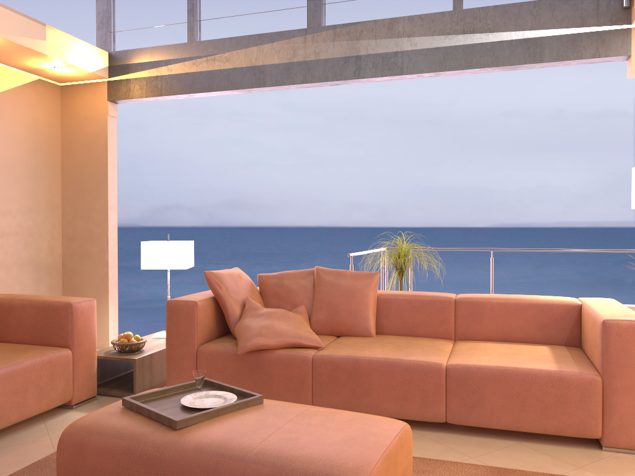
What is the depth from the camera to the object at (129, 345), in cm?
379.9
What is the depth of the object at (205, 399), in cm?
237.1
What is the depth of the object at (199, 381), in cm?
254.8
